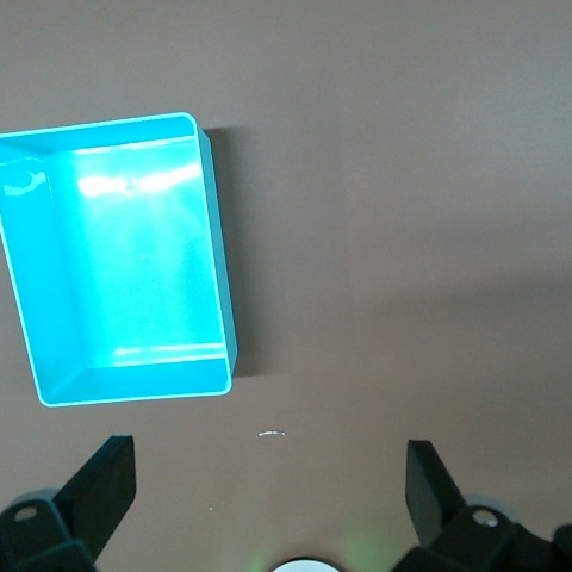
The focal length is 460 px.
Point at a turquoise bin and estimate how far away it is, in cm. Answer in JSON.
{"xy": [107, 209], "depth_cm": 61.2}
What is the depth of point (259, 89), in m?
0.575
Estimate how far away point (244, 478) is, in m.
0.685
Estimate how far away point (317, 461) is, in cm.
67.6
